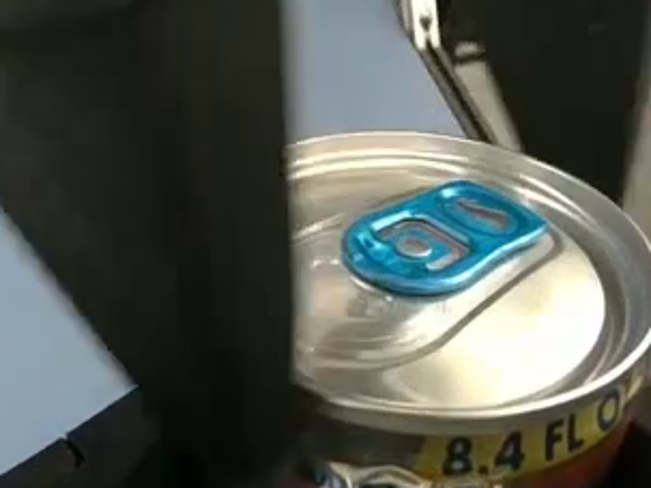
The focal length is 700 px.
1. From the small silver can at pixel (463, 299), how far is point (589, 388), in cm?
1.9cm
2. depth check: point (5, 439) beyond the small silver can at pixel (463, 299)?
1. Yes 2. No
1.
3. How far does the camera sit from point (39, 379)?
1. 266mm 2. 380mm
2.
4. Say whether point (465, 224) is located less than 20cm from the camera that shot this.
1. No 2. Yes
2.
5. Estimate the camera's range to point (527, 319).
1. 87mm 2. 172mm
1.
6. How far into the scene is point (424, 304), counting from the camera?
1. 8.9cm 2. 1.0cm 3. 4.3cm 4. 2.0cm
1.
